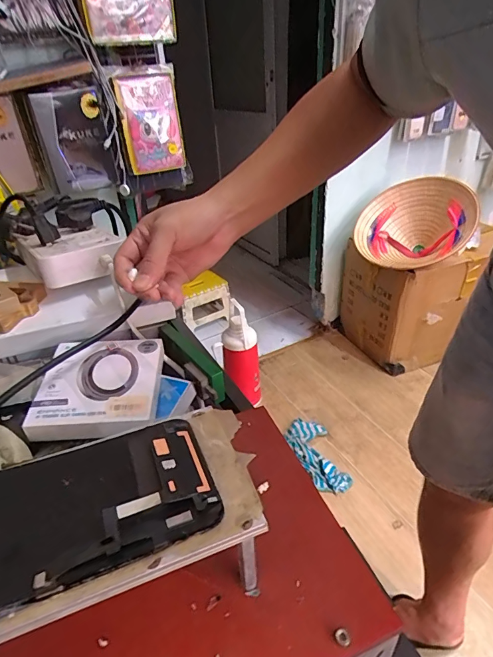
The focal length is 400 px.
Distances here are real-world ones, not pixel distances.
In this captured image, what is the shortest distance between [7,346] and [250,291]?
190.0 centimetres

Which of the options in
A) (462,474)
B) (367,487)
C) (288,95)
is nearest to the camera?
(462,474)

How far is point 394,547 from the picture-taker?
1.046m

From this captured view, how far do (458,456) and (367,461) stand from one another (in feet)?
2.401

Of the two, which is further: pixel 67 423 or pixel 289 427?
pixel 289 427

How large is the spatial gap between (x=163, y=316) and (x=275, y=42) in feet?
6.405

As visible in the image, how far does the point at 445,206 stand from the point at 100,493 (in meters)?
1.646

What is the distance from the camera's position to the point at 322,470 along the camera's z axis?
1265mm

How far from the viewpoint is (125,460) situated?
20.1cm

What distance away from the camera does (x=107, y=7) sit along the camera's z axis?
0.854m

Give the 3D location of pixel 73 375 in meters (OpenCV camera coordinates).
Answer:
(-0.162, 0.044, 0.377)

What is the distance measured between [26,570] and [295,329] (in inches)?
72.42

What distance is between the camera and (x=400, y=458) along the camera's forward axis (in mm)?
1302

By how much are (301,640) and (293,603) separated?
1.5 centimetres

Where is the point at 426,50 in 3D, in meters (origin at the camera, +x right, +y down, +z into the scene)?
(0.121, -0.187, 0.270)

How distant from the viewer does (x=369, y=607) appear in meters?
0.193

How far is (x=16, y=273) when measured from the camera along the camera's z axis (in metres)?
0.560

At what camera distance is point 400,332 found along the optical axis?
1.519m

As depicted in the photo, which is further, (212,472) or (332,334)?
(332,334)

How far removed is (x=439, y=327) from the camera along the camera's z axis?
1562 millimetres

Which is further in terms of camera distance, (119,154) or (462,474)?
(119,154)

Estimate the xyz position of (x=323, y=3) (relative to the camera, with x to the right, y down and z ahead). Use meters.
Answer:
(0.233, -0.987, 1.225)

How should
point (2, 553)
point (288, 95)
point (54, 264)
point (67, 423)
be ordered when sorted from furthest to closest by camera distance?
point (288, 95) > point (54, 264) > point (67, 423) > point (2, 553)
